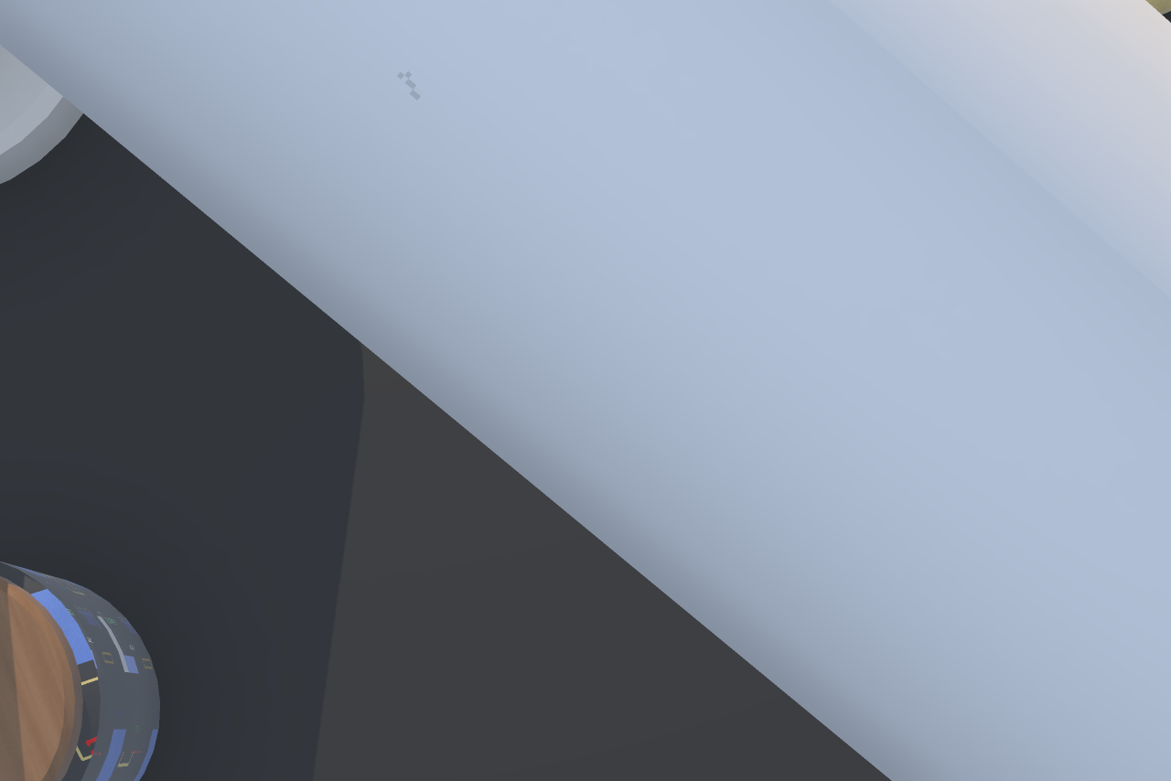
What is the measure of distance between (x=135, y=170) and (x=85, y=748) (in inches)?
7.40

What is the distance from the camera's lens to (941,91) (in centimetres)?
22.1

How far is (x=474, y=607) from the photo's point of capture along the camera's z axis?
2.658 ft

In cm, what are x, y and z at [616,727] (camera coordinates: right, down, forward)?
(0.8, 9.0, 80.7)

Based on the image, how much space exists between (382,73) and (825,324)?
3.7cm

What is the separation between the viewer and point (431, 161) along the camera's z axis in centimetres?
22.1

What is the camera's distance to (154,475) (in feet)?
2.672

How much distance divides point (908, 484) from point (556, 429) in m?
0.028

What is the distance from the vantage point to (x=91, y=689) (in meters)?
0.704

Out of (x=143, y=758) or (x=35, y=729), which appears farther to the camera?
(x=143, y=758)

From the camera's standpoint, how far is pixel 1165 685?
229mm

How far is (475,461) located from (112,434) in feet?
0.323

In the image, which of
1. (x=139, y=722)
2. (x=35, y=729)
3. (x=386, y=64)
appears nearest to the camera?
(x=386, y=64)

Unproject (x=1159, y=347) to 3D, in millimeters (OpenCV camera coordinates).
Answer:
(43, -3, 224)

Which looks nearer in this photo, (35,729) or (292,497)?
(35,729)

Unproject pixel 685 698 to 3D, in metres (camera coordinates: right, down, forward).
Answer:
(0.027, 0.082, 0.807)

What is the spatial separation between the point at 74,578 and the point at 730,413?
607 mm

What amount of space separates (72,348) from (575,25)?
61.8cm

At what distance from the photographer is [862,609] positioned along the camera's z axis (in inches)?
9.15

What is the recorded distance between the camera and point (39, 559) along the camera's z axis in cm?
81.2

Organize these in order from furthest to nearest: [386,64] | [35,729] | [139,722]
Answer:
1. [139,722]
2. [35,729]
3. [386,64]

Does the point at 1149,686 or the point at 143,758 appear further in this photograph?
the point at 143,758

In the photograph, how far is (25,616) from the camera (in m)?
0.687
